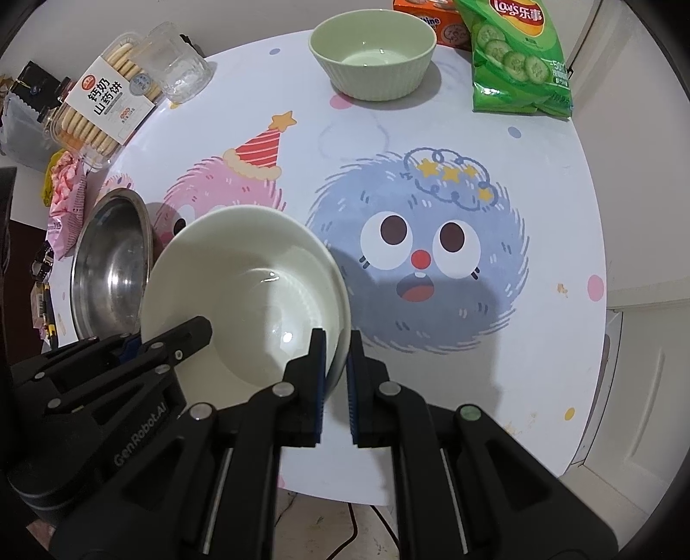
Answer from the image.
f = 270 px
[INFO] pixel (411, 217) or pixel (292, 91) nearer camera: pixel (411, 217)
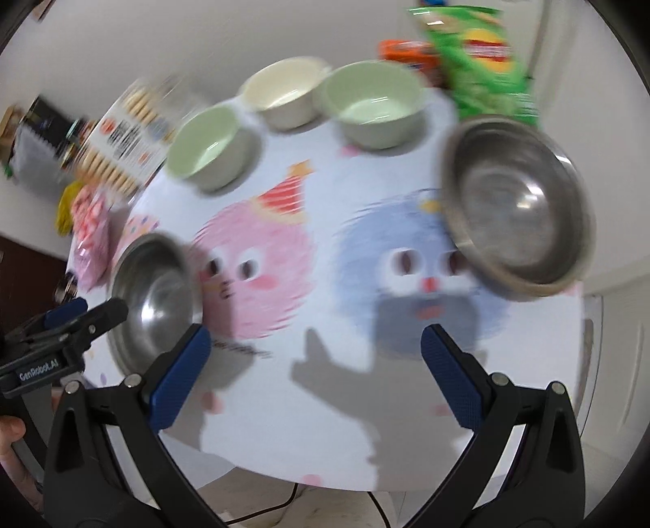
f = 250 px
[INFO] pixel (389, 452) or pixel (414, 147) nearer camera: pixel (389, 452)
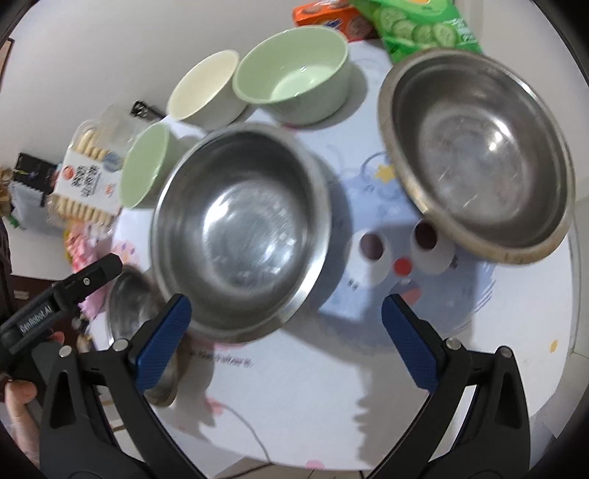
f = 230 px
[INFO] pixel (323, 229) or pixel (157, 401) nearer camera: pixel (323, 229)
